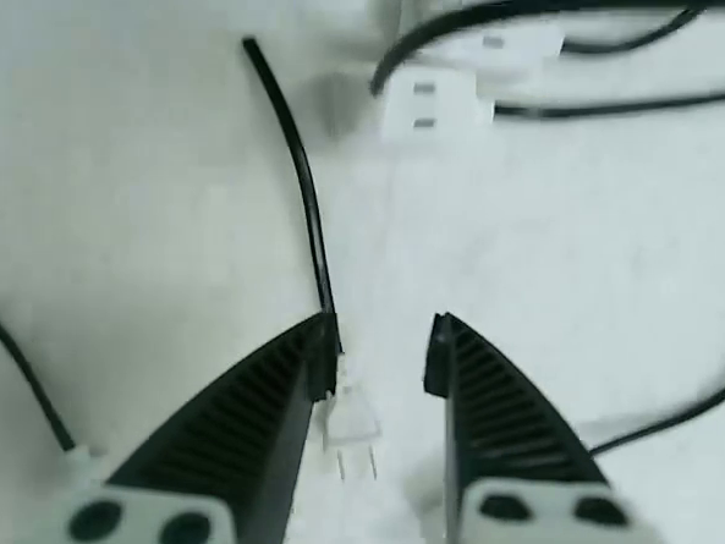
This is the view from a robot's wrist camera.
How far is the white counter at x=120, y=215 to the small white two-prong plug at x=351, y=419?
4.8 inches
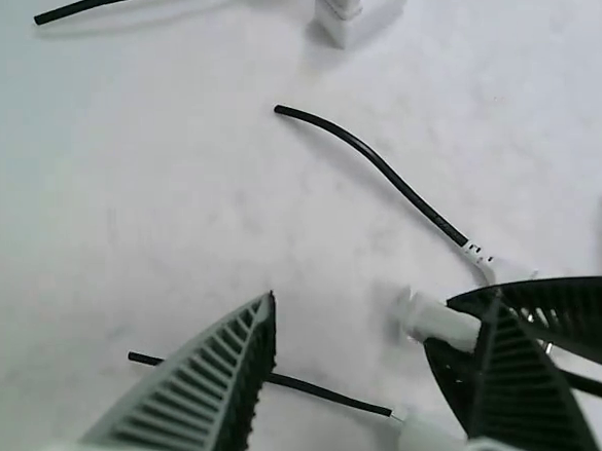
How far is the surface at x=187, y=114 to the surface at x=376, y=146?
3.7 inches
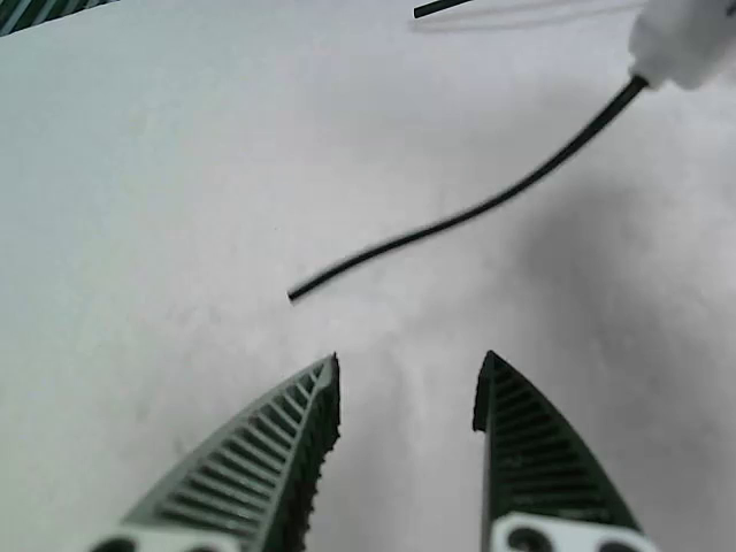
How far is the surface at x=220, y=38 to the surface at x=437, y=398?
8.3 inches
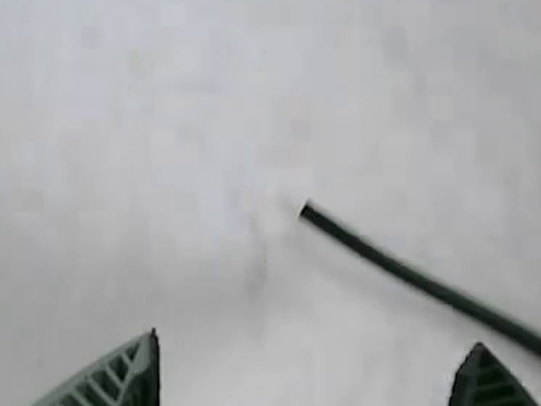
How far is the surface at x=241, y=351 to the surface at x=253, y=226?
1.2 inches
